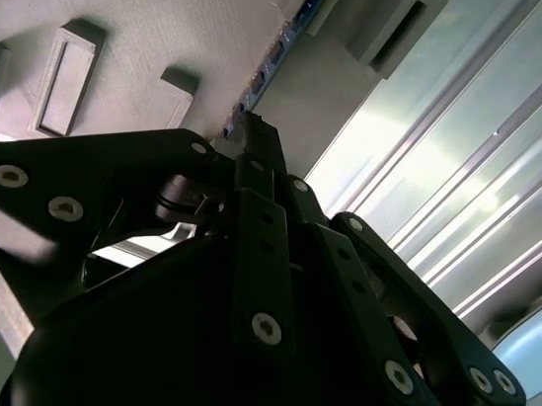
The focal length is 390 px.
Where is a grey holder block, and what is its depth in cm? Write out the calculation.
Pixel: (80, 40)
Endpoints: (46, 71), (87, 86)
Apparent size = sqrt((87 - 46)**2 + (86 - 71)**2) = 44 px
True size ~ 1.9 cm
Distance from the camera = focal length * true size / apparent size = 390 * 1.9 / 44 = 16.8 cm
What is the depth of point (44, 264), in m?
0.07
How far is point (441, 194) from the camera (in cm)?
22.1
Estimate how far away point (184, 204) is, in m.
0.11
